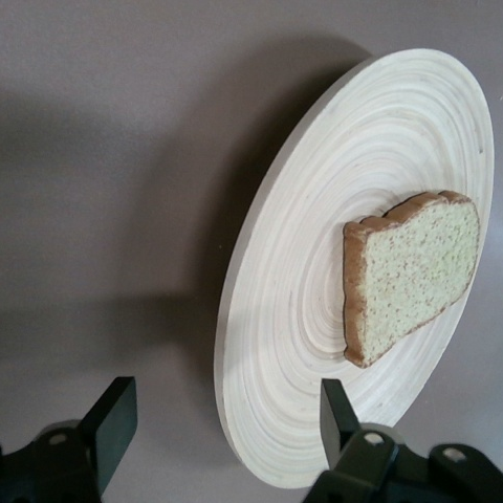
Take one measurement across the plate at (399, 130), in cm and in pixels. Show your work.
True size ≈ 27.8 cm
Edges: (267, 482), (439, 51)
Size in the image = sqrt((439 - 267)^2 + (482 - 51)^2) = 464 px
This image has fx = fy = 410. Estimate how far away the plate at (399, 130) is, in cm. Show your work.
Distance from the camera = focal length * true size / size in the image = 410 * 27.8 / 464 = 24.6 cm
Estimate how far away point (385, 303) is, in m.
0.306
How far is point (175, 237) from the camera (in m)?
0.205
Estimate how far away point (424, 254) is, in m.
0.317
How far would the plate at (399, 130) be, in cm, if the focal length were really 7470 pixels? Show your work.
Distance from the camera = focal length * true size / size in the image = 7470 * 27.8 / 464 = 447.6 cm
